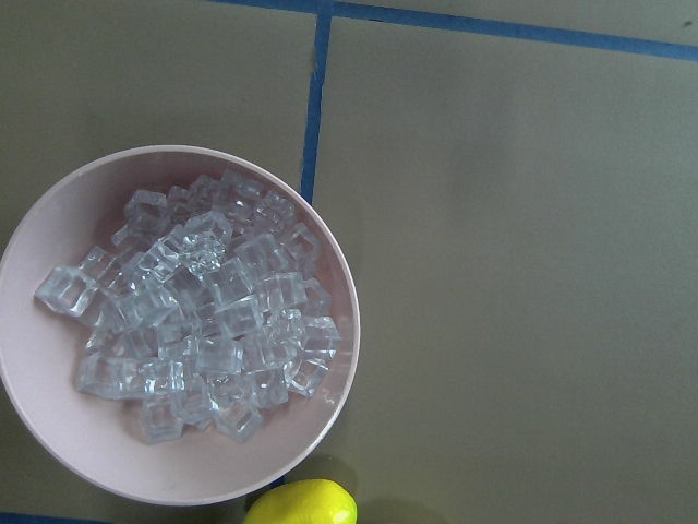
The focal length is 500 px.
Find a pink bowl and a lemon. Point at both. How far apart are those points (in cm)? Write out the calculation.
Pink bowl: at (88, 431), depth ≈ 31.0 cm
Lemon: at (316, 501), depth ≈ 35.1 cm
Offset in the image plane ≈ 15.1 cm
Depth offset = 35.1 - 31.0 = 4.1 cm
Straight-line distance = sqrt(offset in the image plane^2 + depth offset^2) = sqrt(15.1^2 + 4.1^2) = 15.6 cm
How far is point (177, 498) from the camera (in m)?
0.286
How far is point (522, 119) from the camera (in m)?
0.365
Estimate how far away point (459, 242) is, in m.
0.372
